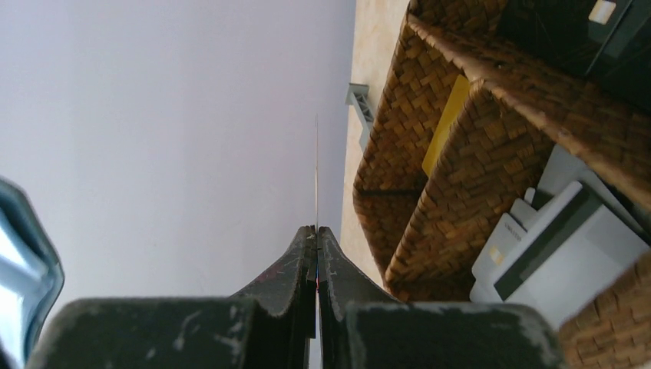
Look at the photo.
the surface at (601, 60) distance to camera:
6.1 in
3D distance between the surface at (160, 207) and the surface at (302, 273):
22.1 in
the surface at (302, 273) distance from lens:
3.6 in
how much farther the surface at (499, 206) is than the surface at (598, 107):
2.8 in
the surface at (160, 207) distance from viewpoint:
22.7 in
